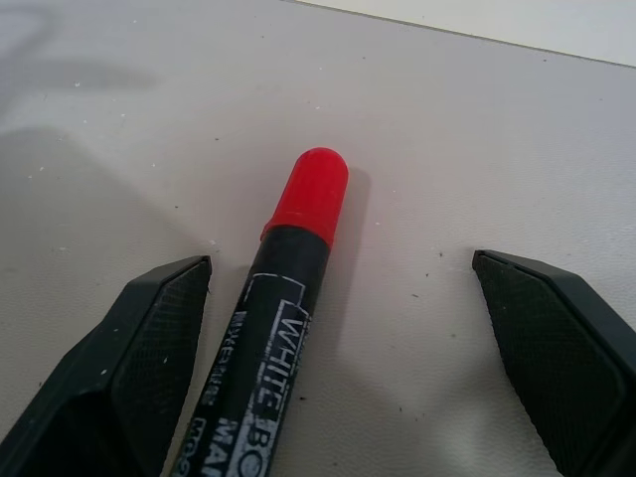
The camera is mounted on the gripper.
Estimate the camera's range to pixel column 571, row 331. (in mm)

Roughly 65 mm.

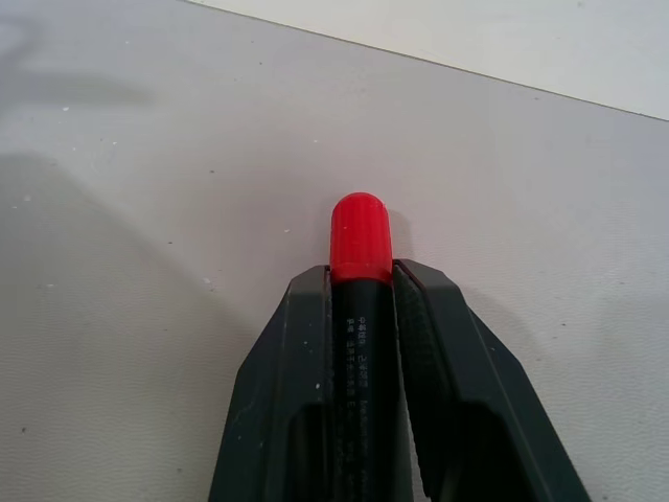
Estimate the camera's range to pixel column 87, row 371. (in mm)

Roughly 98 mm.

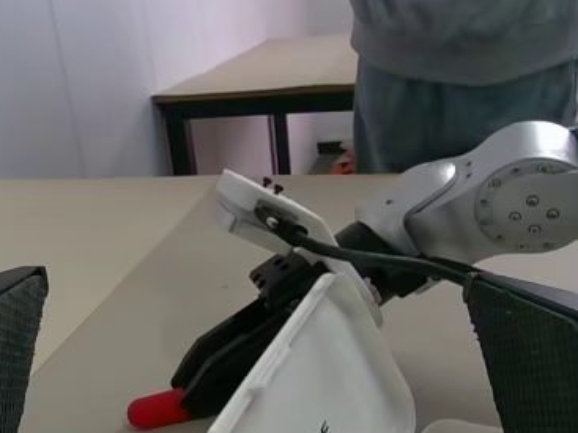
Estimate the camera's range to pixel column 203, row 378. (in mm)

Roughly 334 mm.

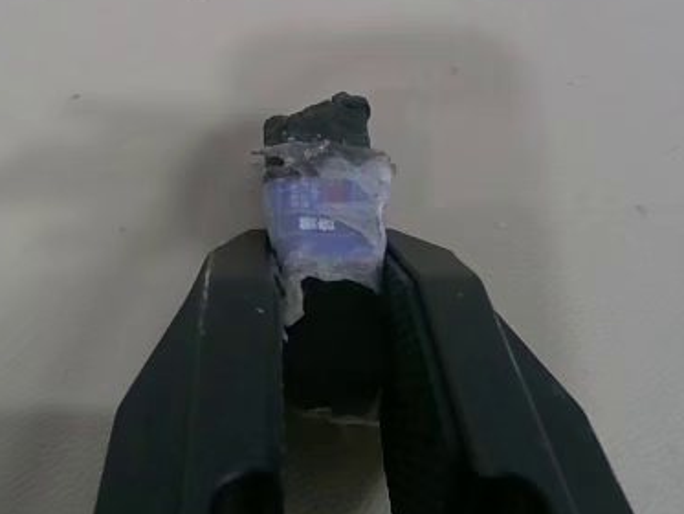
Estimate the camera's range to pixel column 431, row 210. (in mm)

Roughly 120 mm.

